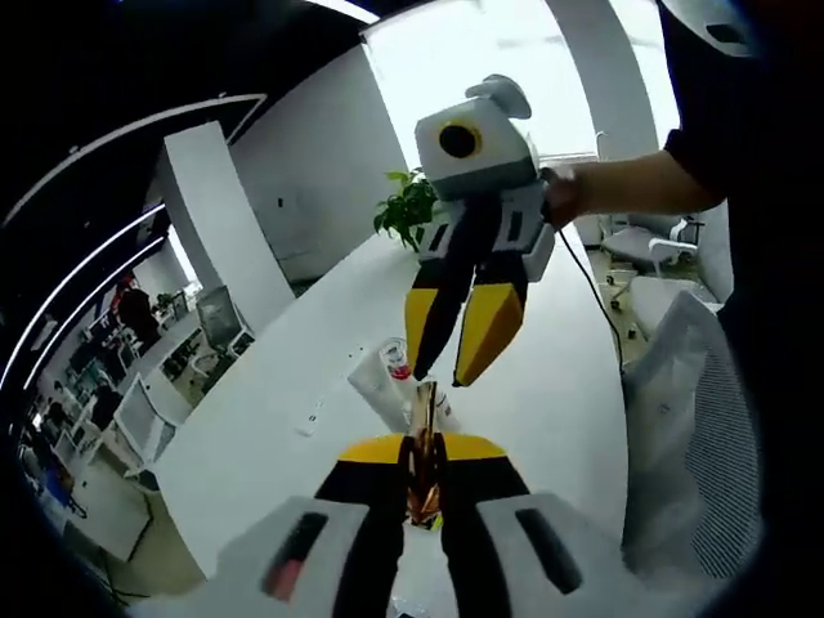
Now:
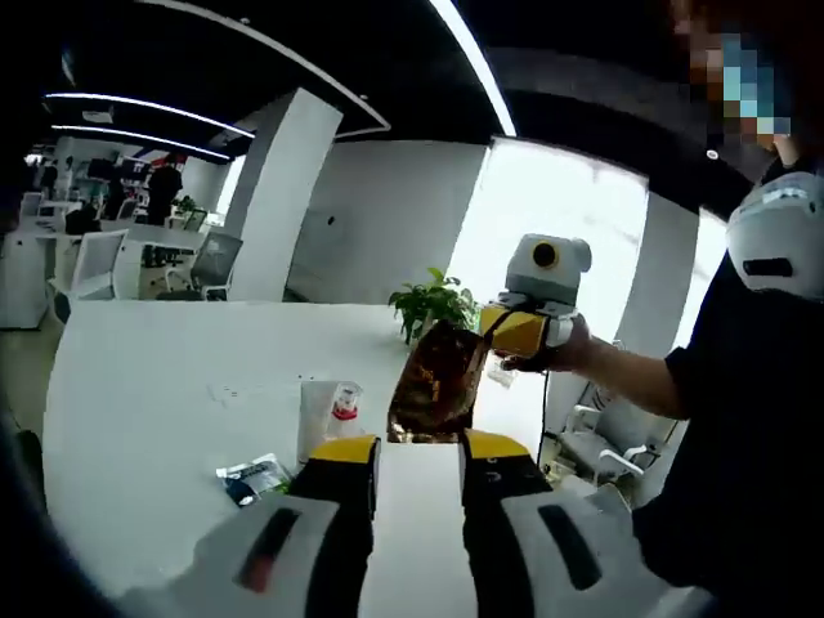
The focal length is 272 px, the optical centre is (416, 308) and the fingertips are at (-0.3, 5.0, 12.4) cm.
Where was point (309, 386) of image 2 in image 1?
[356, 375]
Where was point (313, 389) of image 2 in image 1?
[360, 374]
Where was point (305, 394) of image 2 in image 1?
[357, 384]
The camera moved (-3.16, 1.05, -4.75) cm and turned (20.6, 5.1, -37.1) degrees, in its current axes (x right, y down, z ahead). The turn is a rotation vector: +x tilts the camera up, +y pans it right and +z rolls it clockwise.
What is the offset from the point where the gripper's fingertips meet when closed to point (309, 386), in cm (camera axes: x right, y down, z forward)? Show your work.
Same point in image 1: (356, 375)
Lens distortion: too large to triangulate
Depth ≈ 32.6 cm
Right of the camera ≈ -14.0 cm
Down from the camera ≈ 10.2 cm
Offset = (right, down, depth) - fingertips = (-14.0, 10.2, 32.6) - (-0.3, 5.0, 12.4) = (-13.7, 5.2, 20.2) cm
Between the fingers? no
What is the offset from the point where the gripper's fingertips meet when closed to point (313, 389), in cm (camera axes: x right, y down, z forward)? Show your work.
Same point in image 1: (360, 374)
Lens distortion: too large to triangulate
Depth ≈ 33.0 cm
Right of the camera ≈ -13.6 cm
Down from the camera ≈ 10.6 cm
Offset = (right, down, depth) - fingertips = (-13.6, 10.6, 33.0) - (-0.3, 5.0, 12.4) = (-13.3, 5.6, 20.6) cm
Between the fingers? no
